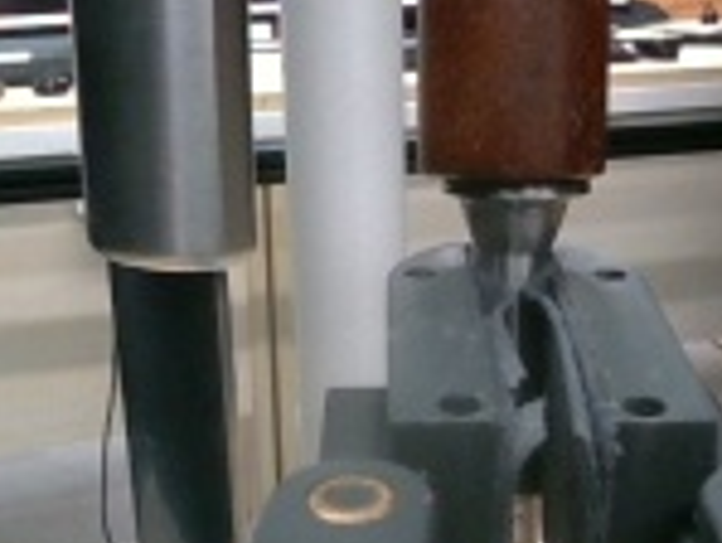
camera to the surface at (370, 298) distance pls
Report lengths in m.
0.168 m
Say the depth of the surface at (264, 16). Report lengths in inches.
67.0 in
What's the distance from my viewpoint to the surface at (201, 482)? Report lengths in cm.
12.7 cm
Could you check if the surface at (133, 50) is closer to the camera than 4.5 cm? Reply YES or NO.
NO
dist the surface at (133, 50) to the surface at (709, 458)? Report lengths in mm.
70 mm
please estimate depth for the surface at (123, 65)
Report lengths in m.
0.112 m
